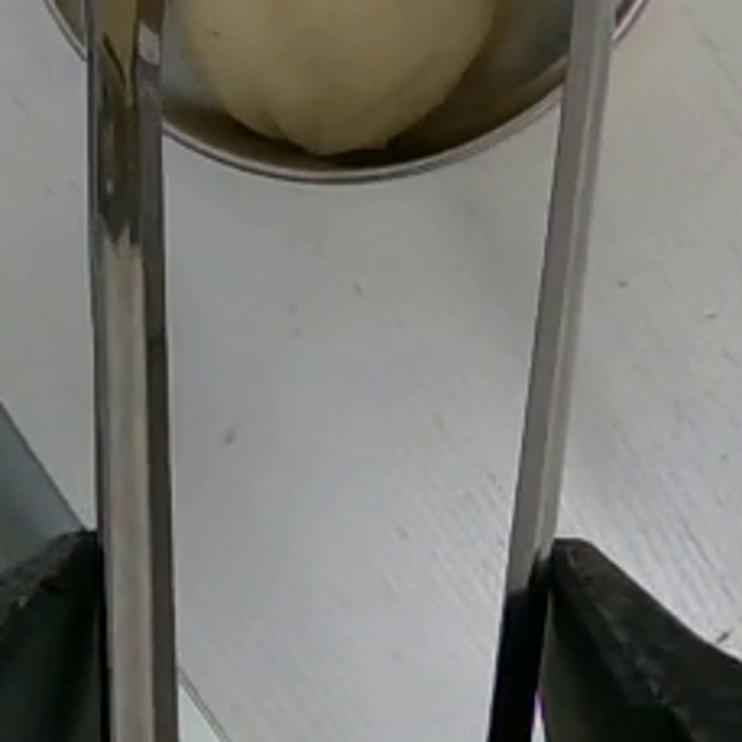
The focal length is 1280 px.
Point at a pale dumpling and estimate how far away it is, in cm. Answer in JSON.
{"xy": [338, 27], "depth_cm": 21.0}
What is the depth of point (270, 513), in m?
0.30
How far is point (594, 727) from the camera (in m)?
0.10
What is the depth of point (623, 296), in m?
0.27
